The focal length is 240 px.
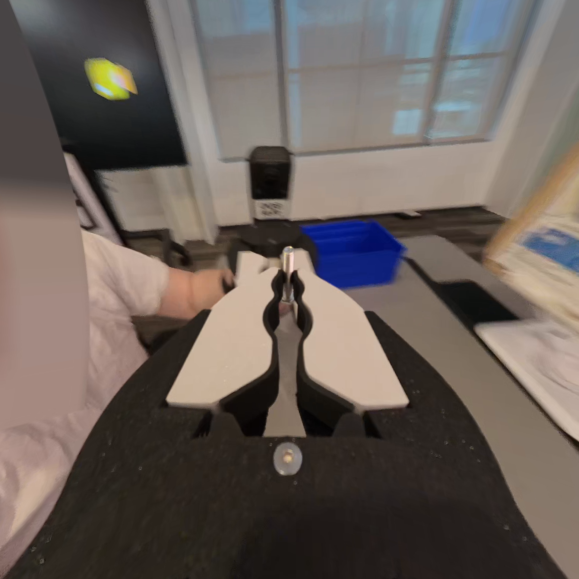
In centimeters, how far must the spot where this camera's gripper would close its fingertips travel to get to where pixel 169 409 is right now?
9.6

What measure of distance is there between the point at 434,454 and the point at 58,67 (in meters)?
1.933

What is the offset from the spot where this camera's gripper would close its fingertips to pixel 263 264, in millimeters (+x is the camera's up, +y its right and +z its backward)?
(15, -25, -98)

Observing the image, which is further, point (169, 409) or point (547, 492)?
point (547, 492)

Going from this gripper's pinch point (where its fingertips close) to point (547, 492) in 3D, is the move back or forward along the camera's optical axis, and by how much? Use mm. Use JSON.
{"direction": "forward", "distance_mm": 135}

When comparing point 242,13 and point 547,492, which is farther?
point 242,13

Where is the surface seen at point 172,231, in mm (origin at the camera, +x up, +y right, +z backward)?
(637, -1279, -2666)

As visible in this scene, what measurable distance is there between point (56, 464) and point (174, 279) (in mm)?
300

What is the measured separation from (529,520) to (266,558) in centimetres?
40.2

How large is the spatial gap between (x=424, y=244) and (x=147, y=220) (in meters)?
3.053

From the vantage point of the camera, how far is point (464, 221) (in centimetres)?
279.1

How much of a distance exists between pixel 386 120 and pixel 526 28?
131.8 cm

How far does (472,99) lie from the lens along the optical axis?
2.488m

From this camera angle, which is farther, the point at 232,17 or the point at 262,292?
the point at 232,17

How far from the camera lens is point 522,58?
2260 mm

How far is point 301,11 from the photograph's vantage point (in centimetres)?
208.2

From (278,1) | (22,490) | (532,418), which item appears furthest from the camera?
(278,1)

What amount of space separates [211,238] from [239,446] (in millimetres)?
2870

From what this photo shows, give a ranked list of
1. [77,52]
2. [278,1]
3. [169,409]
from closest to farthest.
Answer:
1. [169,409]
2. [77,52]
3. [278,1]

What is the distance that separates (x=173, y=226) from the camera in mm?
2641

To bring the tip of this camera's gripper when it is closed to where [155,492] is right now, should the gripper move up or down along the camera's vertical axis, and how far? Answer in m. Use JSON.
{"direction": "down", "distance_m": 0.046}

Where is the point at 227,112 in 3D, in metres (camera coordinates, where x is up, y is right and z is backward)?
(1.783, -0.623, -2.441)

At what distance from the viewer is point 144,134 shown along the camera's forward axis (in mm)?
1357

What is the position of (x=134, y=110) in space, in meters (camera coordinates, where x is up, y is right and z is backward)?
(0.951, -0.826, -1.293)

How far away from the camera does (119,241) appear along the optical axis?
2.504 feet

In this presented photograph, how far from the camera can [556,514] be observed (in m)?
0.263

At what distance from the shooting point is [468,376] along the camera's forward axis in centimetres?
40.0
